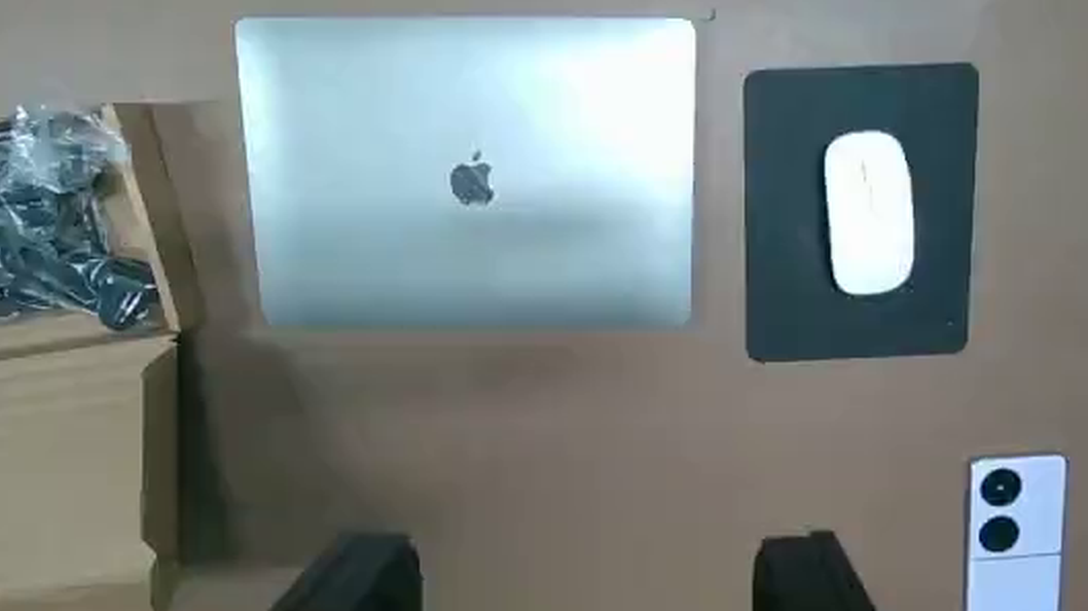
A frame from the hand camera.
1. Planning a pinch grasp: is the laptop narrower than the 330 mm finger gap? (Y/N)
Y
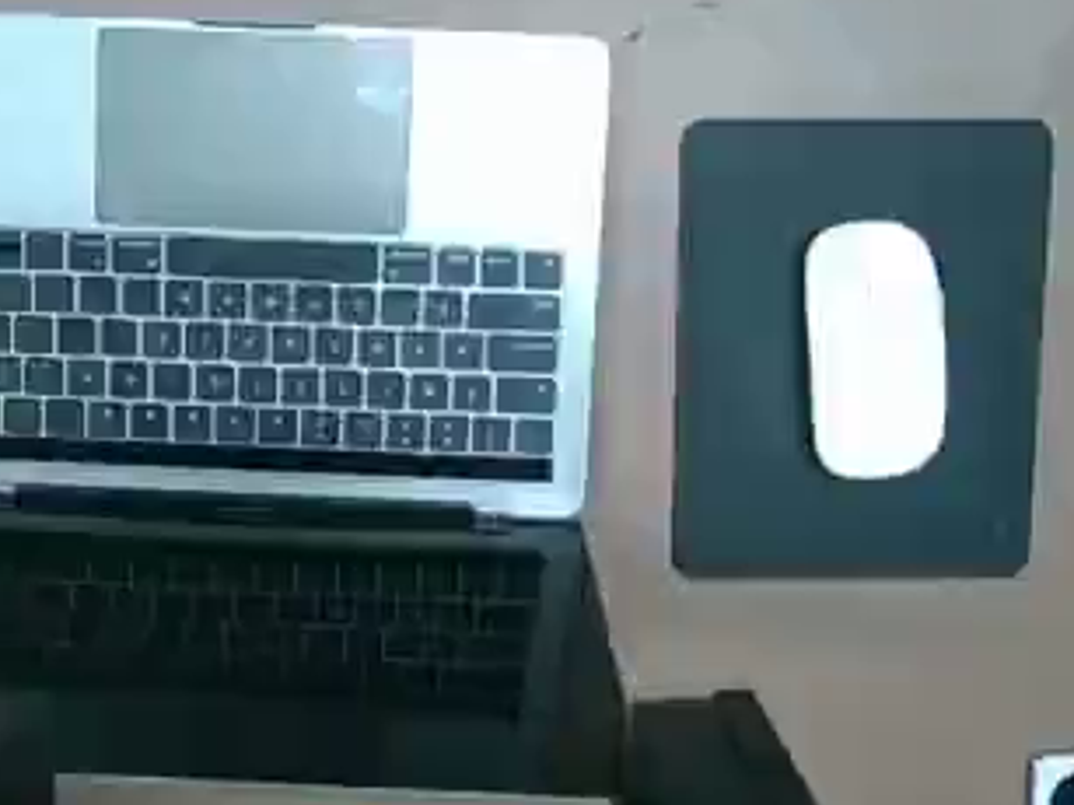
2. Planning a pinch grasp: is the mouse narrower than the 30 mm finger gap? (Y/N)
N
